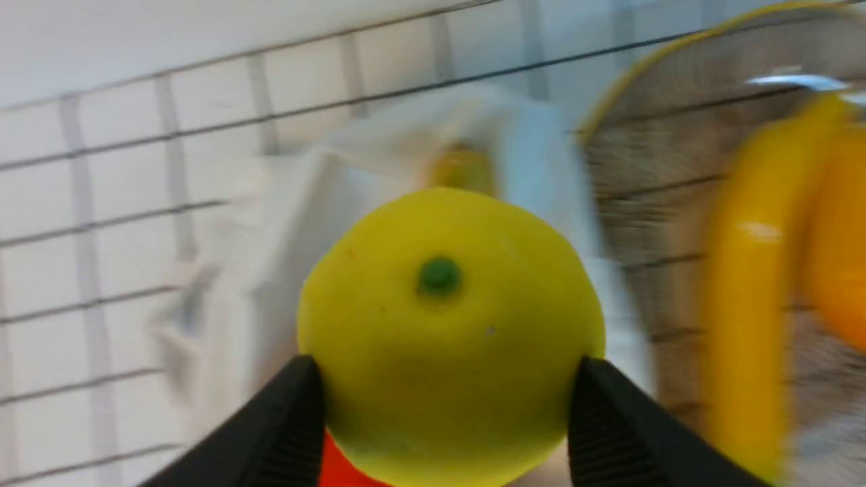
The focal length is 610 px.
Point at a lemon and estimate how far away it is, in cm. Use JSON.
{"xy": [449, 312], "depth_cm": 10.2}
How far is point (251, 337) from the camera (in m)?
0.274
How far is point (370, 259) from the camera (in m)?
0.109
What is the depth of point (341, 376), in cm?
10.6
